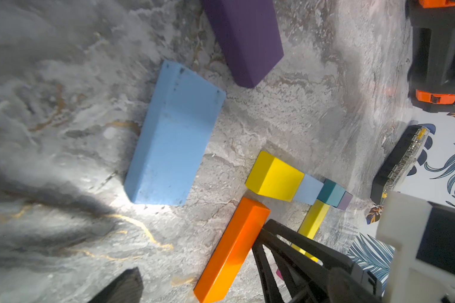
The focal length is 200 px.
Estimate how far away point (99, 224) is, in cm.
9.8
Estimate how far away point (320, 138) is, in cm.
21.7
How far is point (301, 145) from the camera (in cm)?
19.6
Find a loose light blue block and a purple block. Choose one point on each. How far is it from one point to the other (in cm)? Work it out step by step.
Loose light blue block: at (173, 136), depth: about 9.0 cm
Purple block: at (243, 40), depth: about 9.4 cm
Difference in the image plane: about 5.3 cm
Depth difference = 9.4 - 9.0 = 0.4 cm
Straight-line distance = sqrt(difference in the image plane^2 + depth difference^2) = sqrt(5.3^2 + 0.4^2) = 5.3 cm
